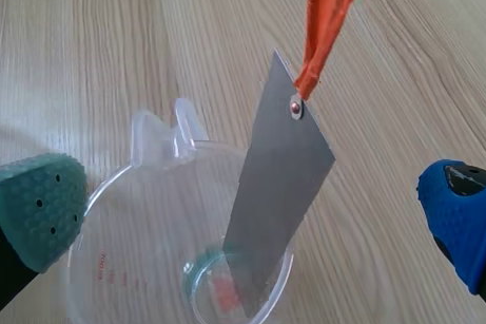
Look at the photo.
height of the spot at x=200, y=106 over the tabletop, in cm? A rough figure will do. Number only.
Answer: 0
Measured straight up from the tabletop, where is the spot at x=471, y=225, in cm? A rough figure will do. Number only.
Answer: 15
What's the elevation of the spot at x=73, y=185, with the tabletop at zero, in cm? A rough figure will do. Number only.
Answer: 16
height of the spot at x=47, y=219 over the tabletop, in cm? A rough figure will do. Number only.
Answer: 16
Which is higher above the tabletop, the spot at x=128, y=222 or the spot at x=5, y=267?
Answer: spot at x=5, y=267
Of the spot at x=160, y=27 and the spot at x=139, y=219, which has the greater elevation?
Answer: spot at x=139, y=219
